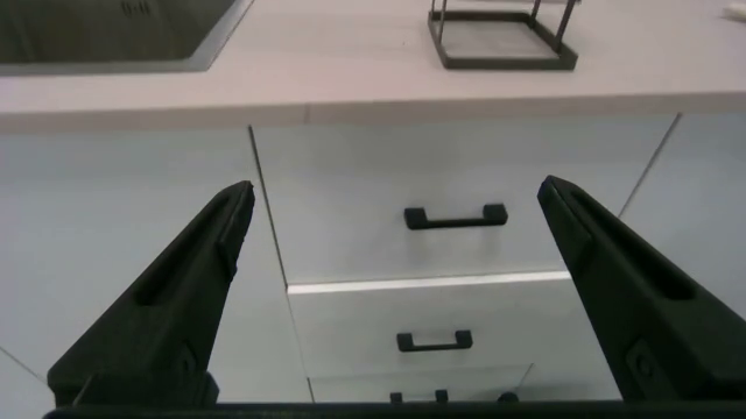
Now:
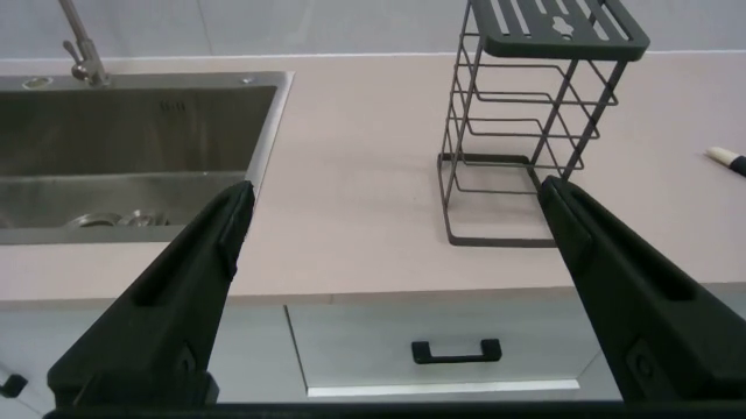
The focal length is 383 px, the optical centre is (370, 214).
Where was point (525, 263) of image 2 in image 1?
[531, 79]
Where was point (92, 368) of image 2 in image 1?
on the gripper
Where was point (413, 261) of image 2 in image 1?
[402, 77]
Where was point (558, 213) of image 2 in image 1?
on the gripper
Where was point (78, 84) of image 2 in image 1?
out of view
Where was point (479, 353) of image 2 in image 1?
[481, 220]
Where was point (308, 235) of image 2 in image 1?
[280, 64]
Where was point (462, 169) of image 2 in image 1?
[454, 25]
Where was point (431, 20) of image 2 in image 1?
out of view
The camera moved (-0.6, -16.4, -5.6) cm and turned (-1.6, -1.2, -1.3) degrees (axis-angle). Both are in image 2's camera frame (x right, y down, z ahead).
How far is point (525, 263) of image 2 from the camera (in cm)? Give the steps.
In image 1: (531, 79)
Lens distortion: small
Without the rotation = (531, 79) rotated by (1.6, 1.2, 1.3) degrees = (545, 69)
Parallax in y = 69 − 263 = -194 px
Pixels from centre = 69 − 214 = -145 px
Depth = (focal length × move down − pixels from centre × move ahead) / parallax = (383 × (-16.4) − (-145) × (-5.6)) / (-194) = (-6281.2 − 812) / (-194) = -7093.2 / (-194) = 36.6 cm
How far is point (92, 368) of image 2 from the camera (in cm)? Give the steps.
In image 1: it moves with the camera, so can't triangulate
Estimated depth ≈ 6.4 cm
